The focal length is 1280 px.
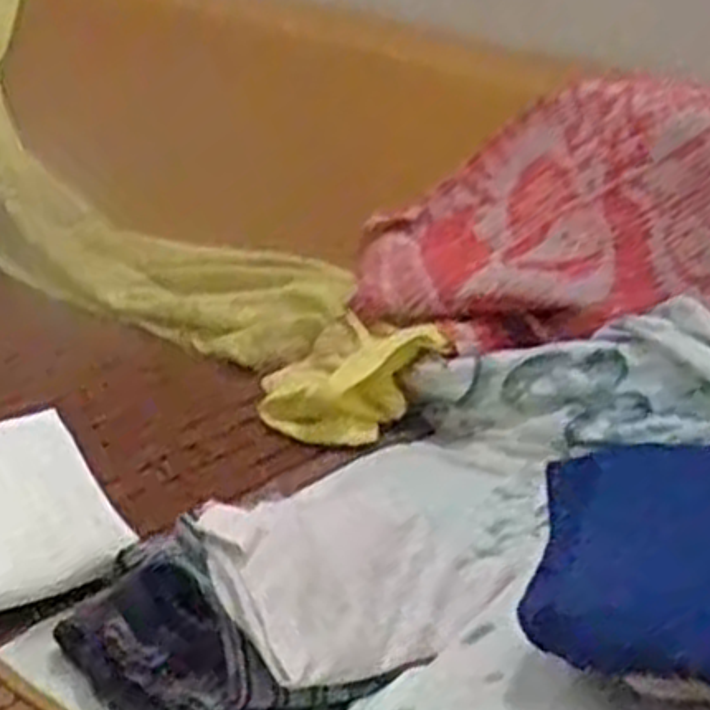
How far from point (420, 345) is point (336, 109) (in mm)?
498

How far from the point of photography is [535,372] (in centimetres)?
105.9

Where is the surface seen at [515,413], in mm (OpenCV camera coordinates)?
(134, 49, 1070)

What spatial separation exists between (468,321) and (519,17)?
1.441 ft

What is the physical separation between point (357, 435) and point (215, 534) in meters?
0.356

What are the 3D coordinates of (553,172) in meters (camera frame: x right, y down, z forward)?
(0.178, -0.163, 1.162)

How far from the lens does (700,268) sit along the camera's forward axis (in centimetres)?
109.2

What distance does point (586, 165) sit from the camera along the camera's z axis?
3.752 feet

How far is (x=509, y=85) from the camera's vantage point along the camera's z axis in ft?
4.260

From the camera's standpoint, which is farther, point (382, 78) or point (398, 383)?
point (382, 78)

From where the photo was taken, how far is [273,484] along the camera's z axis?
106.7cm

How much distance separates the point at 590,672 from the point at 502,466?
45.5 centimetres

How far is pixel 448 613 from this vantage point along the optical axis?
2.547 feet

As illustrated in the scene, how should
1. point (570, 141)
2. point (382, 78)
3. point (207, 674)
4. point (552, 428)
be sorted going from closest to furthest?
point (207, 674), point (552, 428), point (570, 141), point (382, 78)

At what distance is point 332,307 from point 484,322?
0.167 meters

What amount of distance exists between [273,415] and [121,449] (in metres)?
0.150

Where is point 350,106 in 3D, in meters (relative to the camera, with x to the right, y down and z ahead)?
(-0.005, -0.288, 1.490)

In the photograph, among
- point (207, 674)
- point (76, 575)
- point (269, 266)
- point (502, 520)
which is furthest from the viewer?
point (269, 266)

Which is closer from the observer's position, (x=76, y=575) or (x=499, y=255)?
(x=76, y=575)

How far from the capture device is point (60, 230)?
4.815 feet

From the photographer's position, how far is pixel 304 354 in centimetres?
123.9

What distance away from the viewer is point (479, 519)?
97.3 cm

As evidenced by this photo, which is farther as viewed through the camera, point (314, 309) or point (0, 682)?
point (314, 309)
